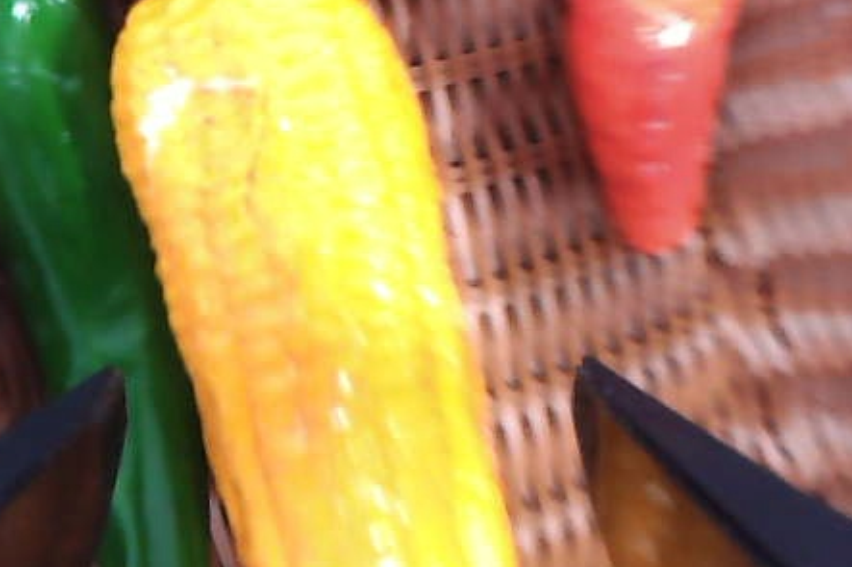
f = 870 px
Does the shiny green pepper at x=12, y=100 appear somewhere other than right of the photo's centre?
yes
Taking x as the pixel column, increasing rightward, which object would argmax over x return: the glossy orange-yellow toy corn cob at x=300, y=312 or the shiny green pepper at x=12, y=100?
the glossy orange-yellow toy corn cob
